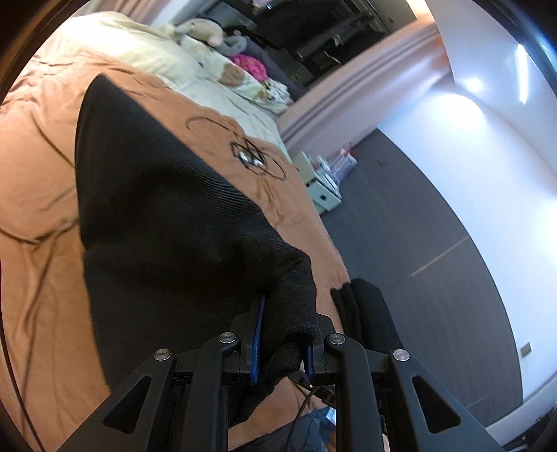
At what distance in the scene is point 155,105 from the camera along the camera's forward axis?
1.605 feet

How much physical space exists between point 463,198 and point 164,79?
200.2cm

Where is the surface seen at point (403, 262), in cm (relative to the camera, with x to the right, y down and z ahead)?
(93.0, 17.7, 143.3)

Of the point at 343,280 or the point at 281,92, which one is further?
the point at 281,92

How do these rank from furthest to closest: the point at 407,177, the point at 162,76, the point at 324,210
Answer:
the point at 324,210
the point at 407,177
the point at 162,76

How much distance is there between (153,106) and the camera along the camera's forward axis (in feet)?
1.58

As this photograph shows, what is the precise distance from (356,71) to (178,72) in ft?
4.26

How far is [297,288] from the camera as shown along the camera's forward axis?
10.1 centimetres

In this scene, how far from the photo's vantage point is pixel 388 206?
1.61 m

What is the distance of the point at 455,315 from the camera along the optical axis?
1.06 meters

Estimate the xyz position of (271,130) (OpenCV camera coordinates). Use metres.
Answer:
(-0.061, -0.691, 1.249)

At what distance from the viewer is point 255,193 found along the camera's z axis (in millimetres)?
646

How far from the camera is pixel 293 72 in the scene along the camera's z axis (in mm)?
1936

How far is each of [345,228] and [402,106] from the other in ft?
4.81

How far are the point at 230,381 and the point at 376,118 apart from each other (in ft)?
7.18

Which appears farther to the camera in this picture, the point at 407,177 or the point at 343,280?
the point at 407,177

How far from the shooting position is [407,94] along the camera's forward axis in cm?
144.0

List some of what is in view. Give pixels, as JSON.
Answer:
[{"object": "pillows", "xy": [146, 52]}]
